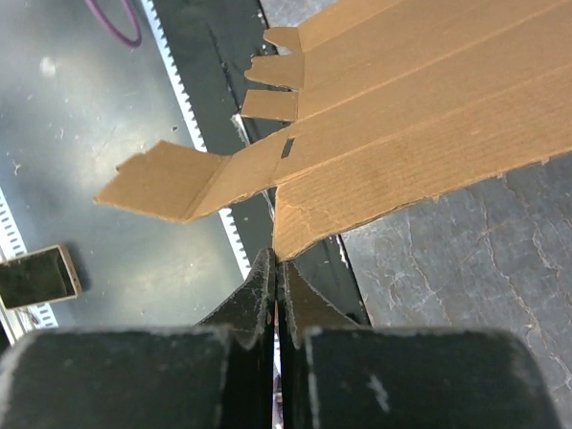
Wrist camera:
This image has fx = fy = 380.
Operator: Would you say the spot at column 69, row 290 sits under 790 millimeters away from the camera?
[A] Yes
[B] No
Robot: A
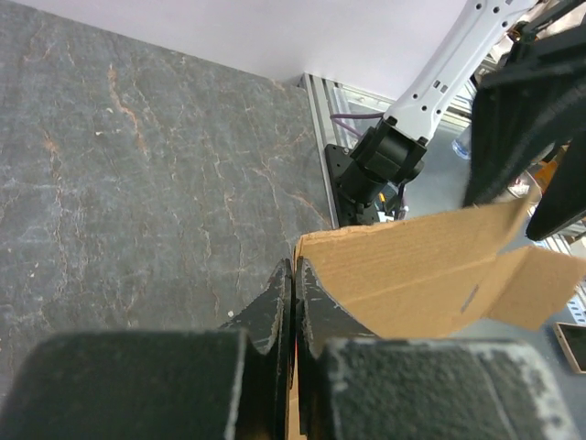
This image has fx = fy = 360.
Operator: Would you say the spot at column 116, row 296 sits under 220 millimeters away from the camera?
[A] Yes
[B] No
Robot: B
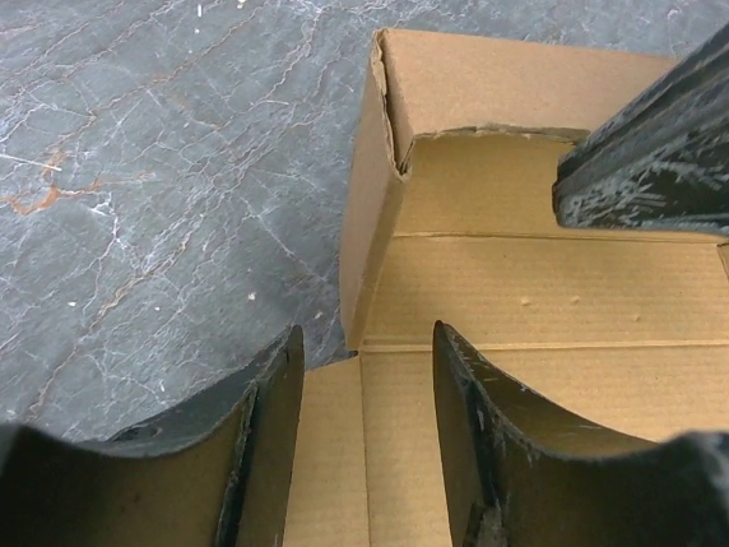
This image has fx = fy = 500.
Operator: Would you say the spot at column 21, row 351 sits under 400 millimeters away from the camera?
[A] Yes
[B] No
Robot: A
